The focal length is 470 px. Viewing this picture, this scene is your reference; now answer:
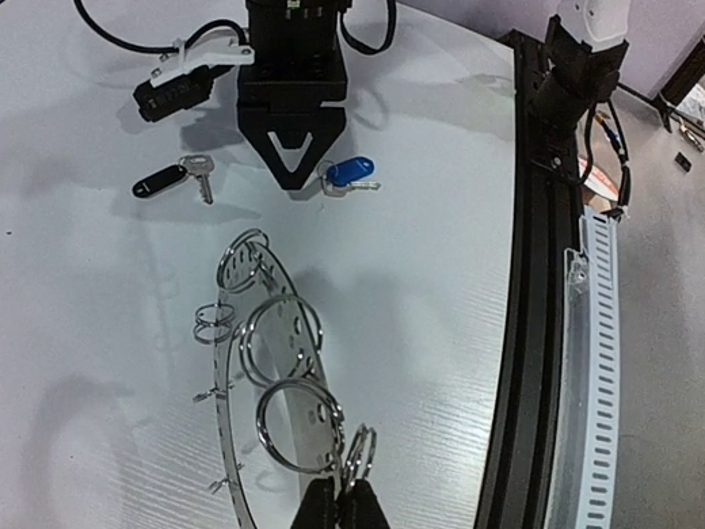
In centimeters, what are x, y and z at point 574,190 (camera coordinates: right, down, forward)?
(24.8, -8.0, 47.7)

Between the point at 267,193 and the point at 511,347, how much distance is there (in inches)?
9.37

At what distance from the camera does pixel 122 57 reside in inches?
16.65

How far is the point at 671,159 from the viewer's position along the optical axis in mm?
580

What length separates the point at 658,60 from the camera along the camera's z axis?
1.949 feet

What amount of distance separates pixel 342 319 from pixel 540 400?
0.173 m

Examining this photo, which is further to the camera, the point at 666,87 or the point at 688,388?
the point at 666,87

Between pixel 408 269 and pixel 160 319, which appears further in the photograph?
pixel 408 269

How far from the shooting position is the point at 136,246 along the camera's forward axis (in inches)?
12.89

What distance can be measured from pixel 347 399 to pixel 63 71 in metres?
0.433

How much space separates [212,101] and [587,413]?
44.3cm

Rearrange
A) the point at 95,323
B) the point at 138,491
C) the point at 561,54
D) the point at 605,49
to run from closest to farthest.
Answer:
the point at 138,491
the point at 95,323
the point at 605,49
the point at 561,54

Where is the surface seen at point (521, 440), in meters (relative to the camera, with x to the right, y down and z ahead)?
(0.130, 0.134, 0.324)

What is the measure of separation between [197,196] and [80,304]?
12.9 centimetres

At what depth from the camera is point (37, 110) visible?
365 mm

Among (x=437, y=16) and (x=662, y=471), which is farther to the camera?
(x=437, y=16)

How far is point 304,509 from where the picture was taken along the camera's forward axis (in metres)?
0.080

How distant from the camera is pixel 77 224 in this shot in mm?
323

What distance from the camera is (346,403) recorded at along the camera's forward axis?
1.016 feet

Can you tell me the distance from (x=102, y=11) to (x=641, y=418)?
0.736 m

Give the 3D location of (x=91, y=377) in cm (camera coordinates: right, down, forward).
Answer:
(-17.4, 7.8, 27.3)

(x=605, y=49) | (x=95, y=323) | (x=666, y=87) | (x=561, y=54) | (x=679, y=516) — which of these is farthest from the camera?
(x=666, y=87)

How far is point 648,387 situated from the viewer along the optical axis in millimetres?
373
